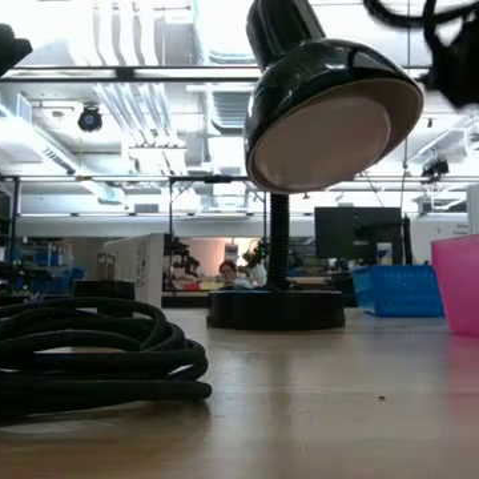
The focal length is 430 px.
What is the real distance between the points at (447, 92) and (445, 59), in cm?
2.8
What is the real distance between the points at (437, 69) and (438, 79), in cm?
0.5
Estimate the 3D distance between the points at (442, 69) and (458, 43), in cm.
2.3
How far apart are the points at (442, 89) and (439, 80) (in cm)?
2.3
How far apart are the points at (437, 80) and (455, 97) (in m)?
0.022
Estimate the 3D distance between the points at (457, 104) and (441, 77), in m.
0.026
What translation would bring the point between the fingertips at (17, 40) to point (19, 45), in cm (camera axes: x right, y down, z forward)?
-0.6, -0.2, 1.4
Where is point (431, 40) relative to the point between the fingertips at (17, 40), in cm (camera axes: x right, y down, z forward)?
29.1, 5.5, -12.0
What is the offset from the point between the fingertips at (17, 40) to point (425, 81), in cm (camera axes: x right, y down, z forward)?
29.6, 7.2, -10.2
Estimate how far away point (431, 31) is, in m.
0.244
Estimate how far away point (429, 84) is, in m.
0.265
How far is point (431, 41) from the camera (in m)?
0.246
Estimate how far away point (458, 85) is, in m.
0.258
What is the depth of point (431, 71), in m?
0.260
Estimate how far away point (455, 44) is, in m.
0.253
